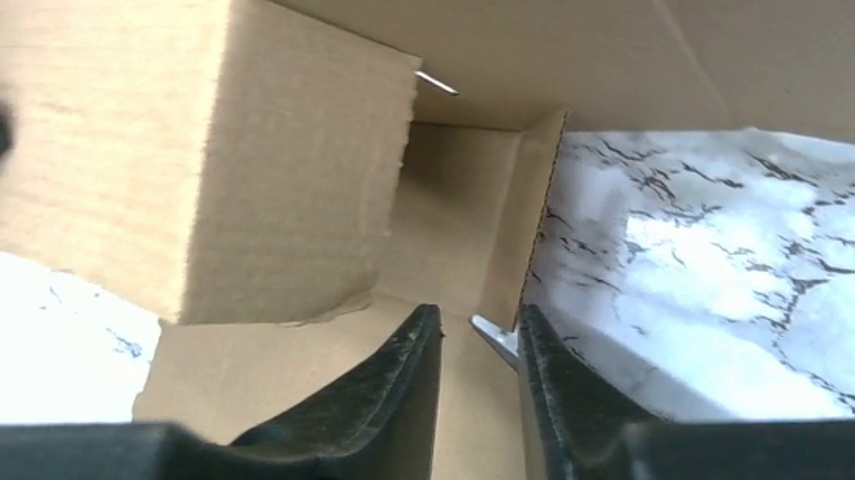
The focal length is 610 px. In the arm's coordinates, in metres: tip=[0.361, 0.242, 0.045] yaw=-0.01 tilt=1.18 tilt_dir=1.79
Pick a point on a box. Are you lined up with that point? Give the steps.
Box: at (212, 131)
Where the gripper would land if lowered straight down: (517, 327)
Offset right in the picture ≈ -0.006 m
Offset up in the picture ≈ 0.023 m
Picture right, in the arm's axes = (cos(yaw), sin(yaw)) = (cos(-0.01), sin(-0.01)) = (1.000, -0.010)
Picture up, in the arm's axes = (-sin(yaw), cos(yaw)) = (0.010, 1.000)
Move = offset right × picture right + offset up × picture up = -0.006 × (1.000, -0.010) + 0.023 × (0.010, 1.000) = (-0.006, 0.023) m
Target = tip + move = (0.361, 0.242) + (-0.006, 0.023) = (0.355, 0.265) m
Length of the move = √((-0.006)² + 0.023²) = 0.024 m
Lined up (within 0.02 m)? 0.024 ≥ 0.02, so no
